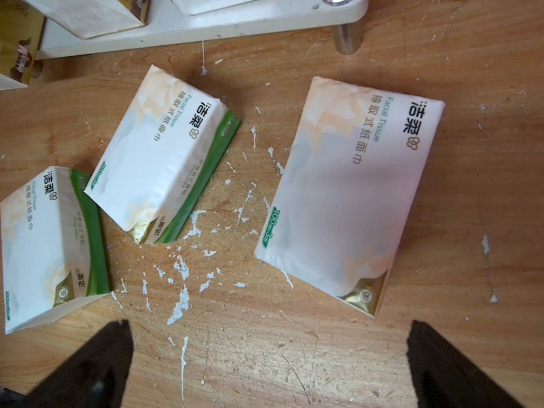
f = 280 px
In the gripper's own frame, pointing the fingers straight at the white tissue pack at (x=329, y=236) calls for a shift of 3.5 centimeters to the right and 2.4 centimeters down.
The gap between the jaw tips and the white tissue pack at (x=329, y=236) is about 9.4 centimeters.
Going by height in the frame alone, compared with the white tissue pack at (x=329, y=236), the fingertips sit lower.
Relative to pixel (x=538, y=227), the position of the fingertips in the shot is lower.
